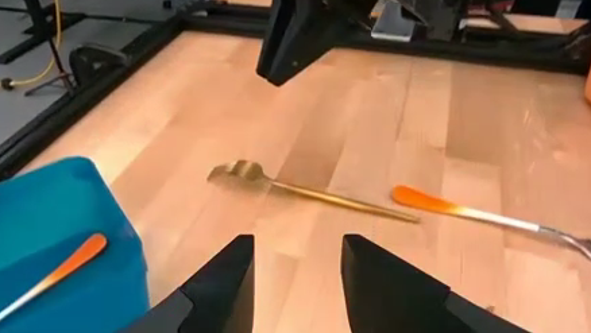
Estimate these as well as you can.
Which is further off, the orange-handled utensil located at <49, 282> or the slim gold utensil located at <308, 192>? slim gold utensil
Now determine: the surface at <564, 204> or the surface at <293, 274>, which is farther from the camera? surface at <564, 204>
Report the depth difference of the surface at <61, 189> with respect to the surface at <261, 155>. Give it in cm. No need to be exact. -9
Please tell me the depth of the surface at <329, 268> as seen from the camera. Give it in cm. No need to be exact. 32
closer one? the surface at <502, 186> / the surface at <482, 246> surface at <482, 246>
